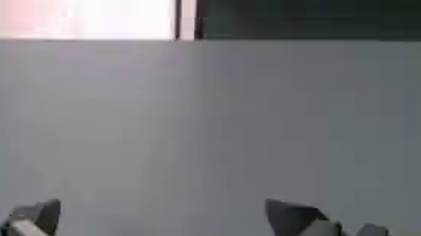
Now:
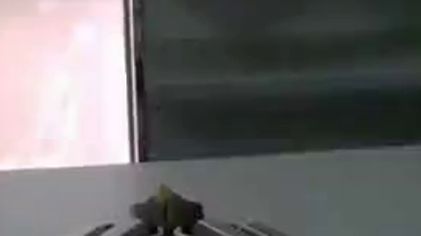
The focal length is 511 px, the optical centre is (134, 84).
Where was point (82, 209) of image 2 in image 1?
[162, 88]
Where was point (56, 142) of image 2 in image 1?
[94, 20]
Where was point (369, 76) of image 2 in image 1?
out of view
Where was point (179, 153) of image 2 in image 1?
[225, 39]
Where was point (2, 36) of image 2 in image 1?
out of view
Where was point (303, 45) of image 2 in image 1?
out of view
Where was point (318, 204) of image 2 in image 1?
out of view
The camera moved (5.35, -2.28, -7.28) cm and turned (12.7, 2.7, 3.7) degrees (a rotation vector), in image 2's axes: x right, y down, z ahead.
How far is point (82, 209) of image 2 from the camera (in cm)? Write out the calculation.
Match in image 1: (162, 88)
Lens distortion: small
Without the rotation = (162, 88) rotated by (-12.7, -2.7, -3.7) degrees = (142, 202)
Parallax in x = 142 - 82 = 60 px
Pixels from centre = 142 - 134 = 8 px
Depth = (focal length · move right - pixels from centre · move ahead) / parallax = (511 · 5.35 - 8 · (-7.28)) / 60 = (2733.85 - (-58.24)) / 60 = 2792.09 / 60 = 46.5 cm
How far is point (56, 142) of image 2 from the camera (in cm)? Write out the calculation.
Match in image 1: (94, 20)
Lens distortion: small
Without the rotation = (94, 20) rotated by (-12.7, -2.7, -3.7) degrees = (69, 137)
Parallax in x = 69 - 56 = 13 px
Pixels from centre = 69 - 134 = -65 px
Depth = (focal length · move right - pixels from centre · move ahead) / parallax = (511 · 5.35 - (-65) · (-7.28)) / 13 = (2733.85 - 473.2) / 13 = 2260.65 / 13 = 173.9 cm
